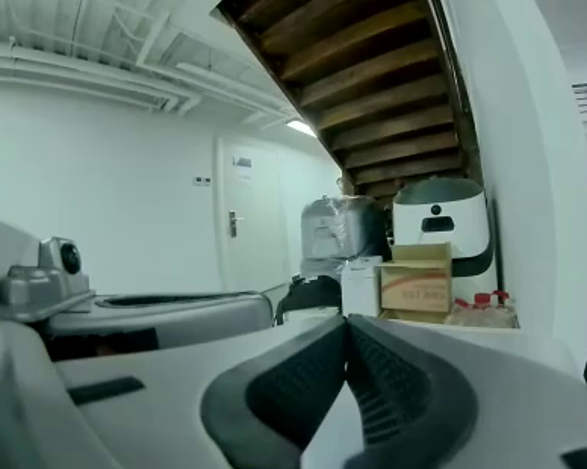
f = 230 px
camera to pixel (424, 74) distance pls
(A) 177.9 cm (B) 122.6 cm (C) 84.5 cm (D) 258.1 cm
(B) 122.6 cm
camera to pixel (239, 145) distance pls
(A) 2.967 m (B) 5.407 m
(A) 2.967 m
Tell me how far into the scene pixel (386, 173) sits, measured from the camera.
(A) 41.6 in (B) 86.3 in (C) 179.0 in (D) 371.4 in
(B) 86.3 in
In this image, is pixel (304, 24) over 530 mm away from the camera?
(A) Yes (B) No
(A) Yes
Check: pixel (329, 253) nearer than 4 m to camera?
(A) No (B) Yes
(B) Yes
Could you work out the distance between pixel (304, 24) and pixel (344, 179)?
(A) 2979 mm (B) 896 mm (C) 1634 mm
(C) 1634 mm
